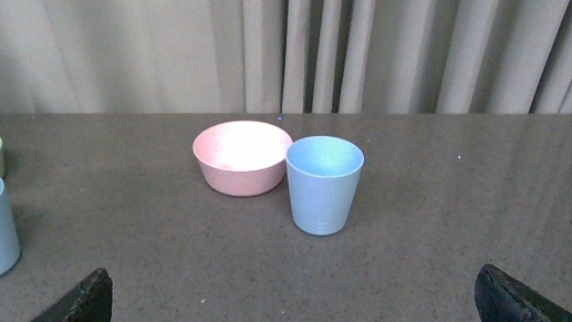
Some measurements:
- Would a 19 in advance of the TCP along its approach vector fall short of the blue cup @ x=325, y=164?
- No
- In which lateral direction, left or right, does the blue cup @ x=325, y=164 sit relative to the gripper?
- Right
